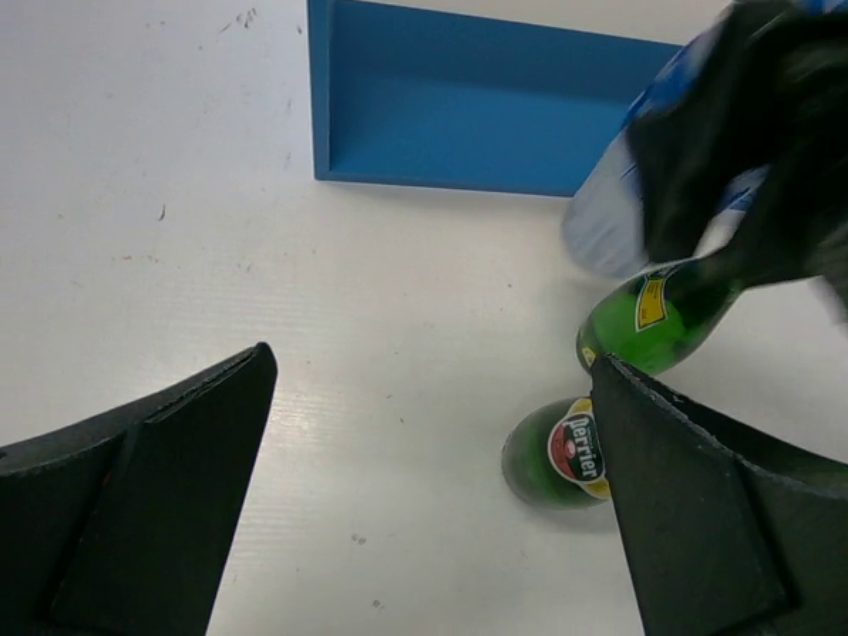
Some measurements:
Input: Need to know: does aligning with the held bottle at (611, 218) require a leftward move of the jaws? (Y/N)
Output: N
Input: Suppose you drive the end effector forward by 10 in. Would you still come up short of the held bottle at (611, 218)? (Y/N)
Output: N
